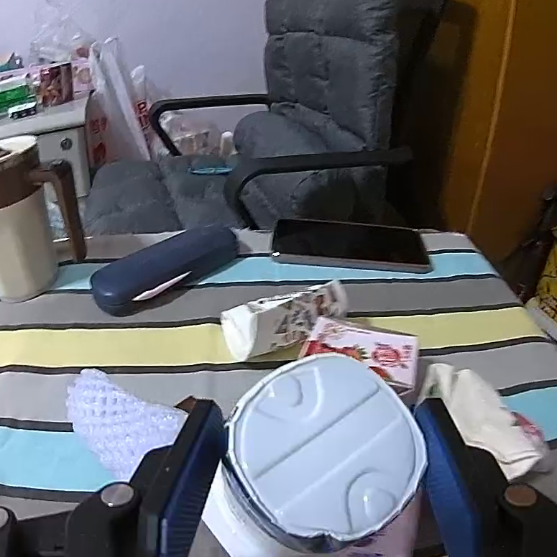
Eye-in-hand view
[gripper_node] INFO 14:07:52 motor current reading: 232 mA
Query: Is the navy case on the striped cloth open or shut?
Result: The navy case is shut.
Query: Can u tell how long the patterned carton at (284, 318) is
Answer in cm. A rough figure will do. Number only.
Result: 9
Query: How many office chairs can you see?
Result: One
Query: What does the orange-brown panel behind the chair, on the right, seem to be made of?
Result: Wood
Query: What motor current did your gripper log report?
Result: The log reported a motor current of 232 mA.
